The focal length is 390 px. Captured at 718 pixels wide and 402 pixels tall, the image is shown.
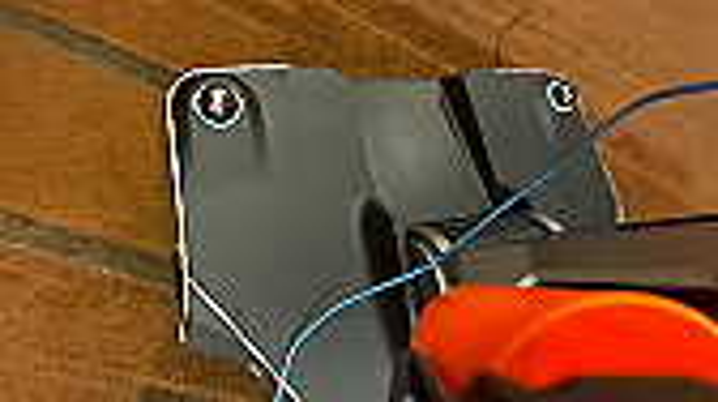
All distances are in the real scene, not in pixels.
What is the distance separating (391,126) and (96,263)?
51.4 cm

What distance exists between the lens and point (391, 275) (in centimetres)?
44.5

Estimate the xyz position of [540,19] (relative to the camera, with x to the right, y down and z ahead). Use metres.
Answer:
(0.507, -0.508, 1.081)

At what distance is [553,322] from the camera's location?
0.095m

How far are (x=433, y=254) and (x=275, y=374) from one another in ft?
0.653

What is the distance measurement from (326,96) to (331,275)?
8.90 inches

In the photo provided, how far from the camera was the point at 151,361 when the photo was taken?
62.5 cm

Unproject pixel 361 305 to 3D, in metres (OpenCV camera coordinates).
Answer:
(0.002, 0.115, 0.424)

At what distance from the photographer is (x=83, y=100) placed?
652mm

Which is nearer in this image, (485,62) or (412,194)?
(412,194)

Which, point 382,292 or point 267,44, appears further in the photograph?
point 267,44

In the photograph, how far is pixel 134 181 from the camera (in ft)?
2.156

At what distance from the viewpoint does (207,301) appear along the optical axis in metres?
0.391

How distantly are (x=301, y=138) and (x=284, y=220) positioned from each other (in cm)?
10.3

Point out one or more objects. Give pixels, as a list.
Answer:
- orange rounded bowl [557, 331]

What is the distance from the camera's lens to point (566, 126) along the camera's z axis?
0.646m

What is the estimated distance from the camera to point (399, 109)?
1.879 ft

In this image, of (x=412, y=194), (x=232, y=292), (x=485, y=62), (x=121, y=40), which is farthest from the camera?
(x=485, y=62)
